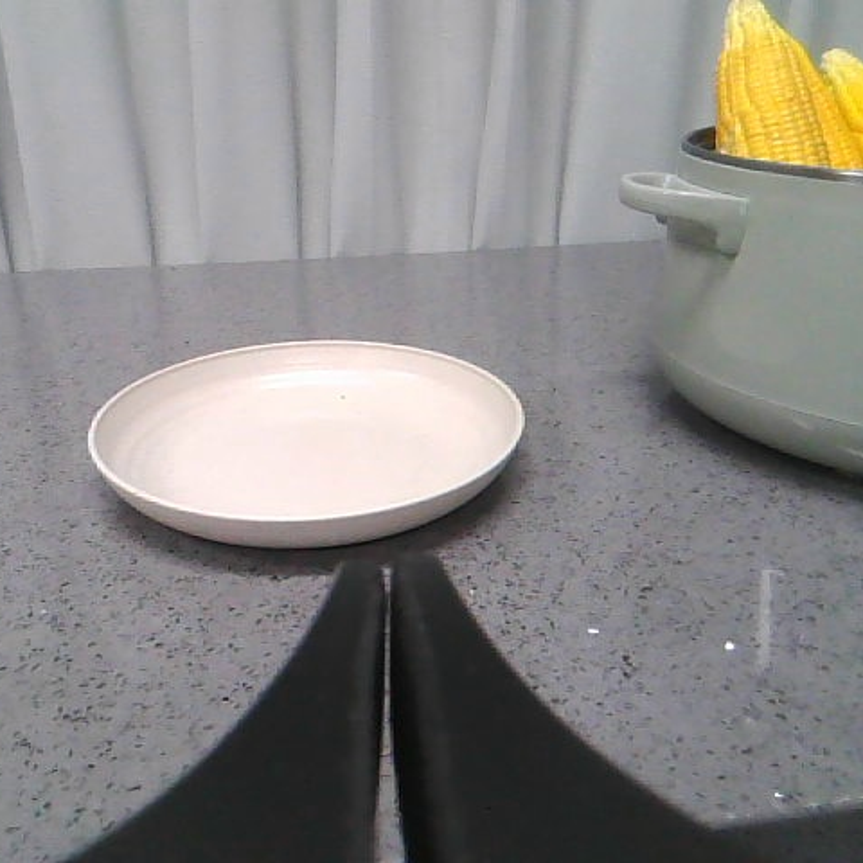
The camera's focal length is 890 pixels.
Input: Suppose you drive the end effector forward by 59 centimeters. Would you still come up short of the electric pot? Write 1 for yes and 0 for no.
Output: 0
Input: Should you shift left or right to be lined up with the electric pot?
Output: Right.
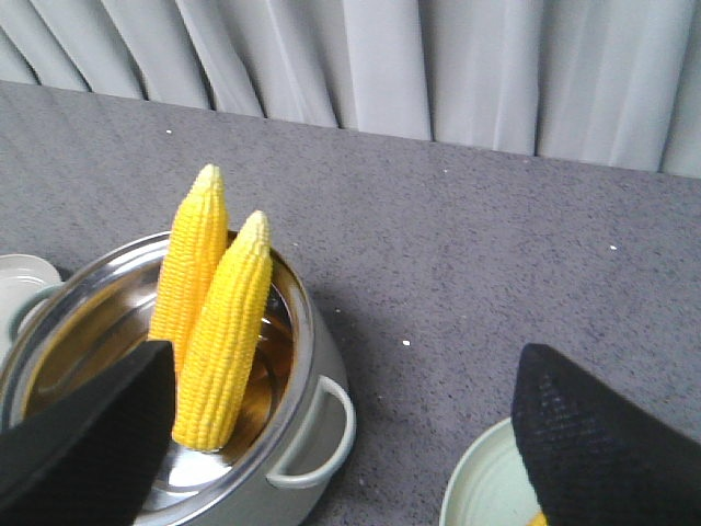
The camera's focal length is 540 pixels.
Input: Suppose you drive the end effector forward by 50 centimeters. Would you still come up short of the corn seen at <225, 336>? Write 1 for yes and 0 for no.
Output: 0
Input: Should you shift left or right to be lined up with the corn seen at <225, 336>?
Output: Left.
